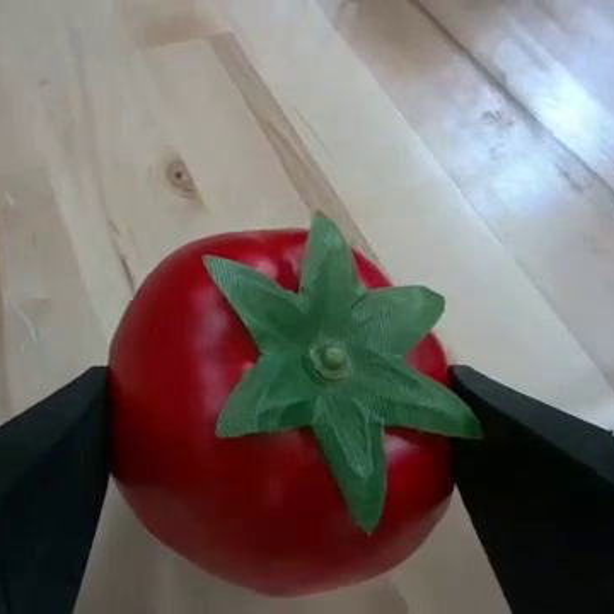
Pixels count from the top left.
camera depth of the red tomato near (236, 500)	3.2 inches
the red tomato near (236, 500) sideways correction	Left by 0.4 inches
